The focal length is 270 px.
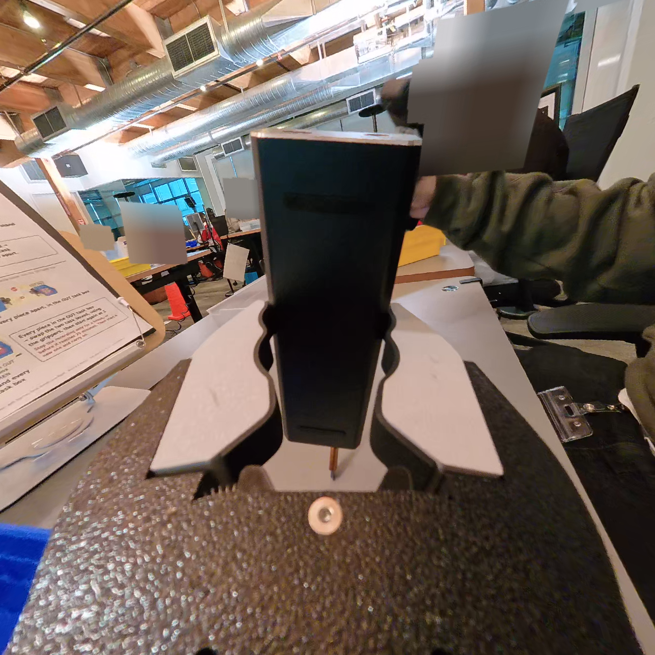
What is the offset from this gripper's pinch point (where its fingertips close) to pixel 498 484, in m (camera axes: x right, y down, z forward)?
(0.036, 0.043, -0.086)

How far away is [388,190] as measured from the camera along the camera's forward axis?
82mm

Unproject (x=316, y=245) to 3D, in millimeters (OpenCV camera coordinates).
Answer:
(-4, -29, 96)

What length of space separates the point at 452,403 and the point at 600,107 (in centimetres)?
138.8

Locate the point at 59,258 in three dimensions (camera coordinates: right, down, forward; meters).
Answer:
(-0.405, -0.105, 0.415)

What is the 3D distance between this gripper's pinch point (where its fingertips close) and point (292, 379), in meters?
0.041

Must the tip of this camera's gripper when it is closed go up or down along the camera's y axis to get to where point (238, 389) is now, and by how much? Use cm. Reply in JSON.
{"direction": "down", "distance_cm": 2.8}

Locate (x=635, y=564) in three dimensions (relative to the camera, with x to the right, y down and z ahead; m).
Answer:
(0.214, 0.165, 0.191)

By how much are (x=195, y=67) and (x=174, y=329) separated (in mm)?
2924

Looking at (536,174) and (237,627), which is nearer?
(237,627)

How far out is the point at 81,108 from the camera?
3810 mm

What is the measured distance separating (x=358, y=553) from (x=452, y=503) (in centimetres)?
2.3

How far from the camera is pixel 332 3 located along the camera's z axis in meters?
2.645

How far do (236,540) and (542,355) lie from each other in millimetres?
480

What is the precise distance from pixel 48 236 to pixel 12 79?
4.905 m

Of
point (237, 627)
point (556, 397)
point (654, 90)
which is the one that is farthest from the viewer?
point (654, 90)

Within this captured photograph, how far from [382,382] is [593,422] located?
34.7 cm

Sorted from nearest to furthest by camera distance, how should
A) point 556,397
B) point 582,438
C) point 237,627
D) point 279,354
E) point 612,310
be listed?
point 237,627
point 279,354
point 582,438
point 556,397
point 612,310

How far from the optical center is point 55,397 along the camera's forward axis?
0.322 m

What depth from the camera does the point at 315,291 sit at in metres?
0.107

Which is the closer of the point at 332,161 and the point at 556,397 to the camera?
the point at 332,161

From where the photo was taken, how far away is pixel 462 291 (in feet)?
1.970

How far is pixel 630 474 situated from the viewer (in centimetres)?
23.8

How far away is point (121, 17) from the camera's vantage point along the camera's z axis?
302.5 cm

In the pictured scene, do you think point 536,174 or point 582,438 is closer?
point 582,438

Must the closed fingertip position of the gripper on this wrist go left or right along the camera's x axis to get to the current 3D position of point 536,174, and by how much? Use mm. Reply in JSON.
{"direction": "right", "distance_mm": 272}

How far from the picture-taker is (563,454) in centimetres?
23.7
